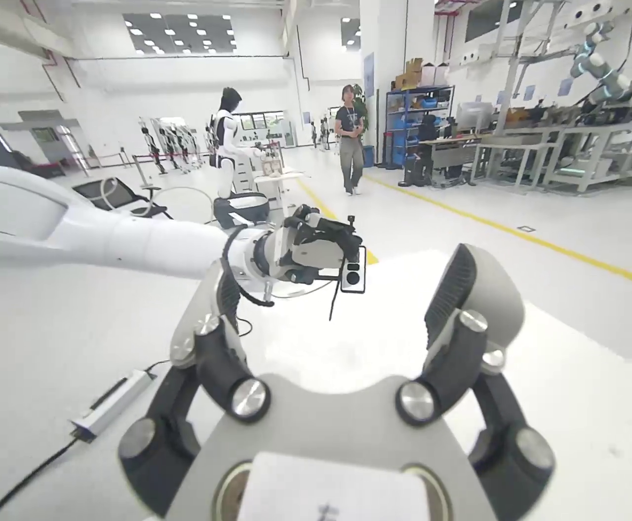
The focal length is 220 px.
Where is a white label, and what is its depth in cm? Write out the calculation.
Location: (286, 487)
Opposite edges: (246, 486), (424, 486)
Span in pixels = 424 - 246 = 178 px
Physical span ≈ 3.4 cm
Depth = focal length * physical span / span in pixels = 220 * 3.4 / 178 = 4.2 cm
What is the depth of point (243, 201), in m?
2.83
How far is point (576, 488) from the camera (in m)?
0.25
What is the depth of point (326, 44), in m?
5.67
